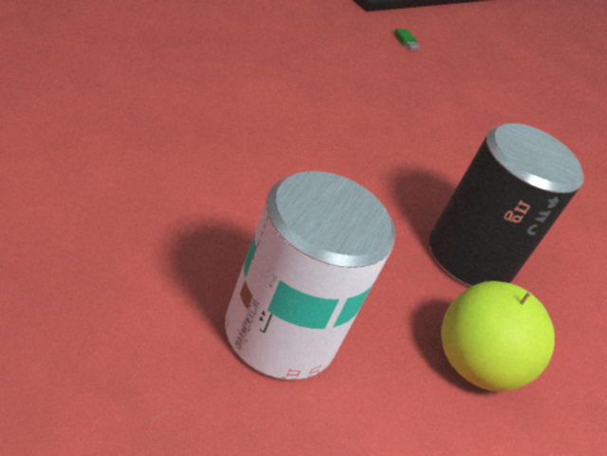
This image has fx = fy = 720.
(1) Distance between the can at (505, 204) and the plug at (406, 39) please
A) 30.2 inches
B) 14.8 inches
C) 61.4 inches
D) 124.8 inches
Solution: B)
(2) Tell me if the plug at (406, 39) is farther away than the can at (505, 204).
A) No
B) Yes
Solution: B)
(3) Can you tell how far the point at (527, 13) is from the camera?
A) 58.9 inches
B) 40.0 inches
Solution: B)
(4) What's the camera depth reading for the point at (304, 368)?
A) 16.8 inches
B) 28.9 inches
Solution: A)
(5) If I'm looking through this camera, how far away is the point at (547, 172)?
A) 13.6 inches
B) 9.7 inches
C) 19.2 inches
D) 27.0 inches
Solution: C)
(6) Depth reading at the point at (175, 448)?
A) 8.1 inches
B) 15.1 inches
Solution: B)
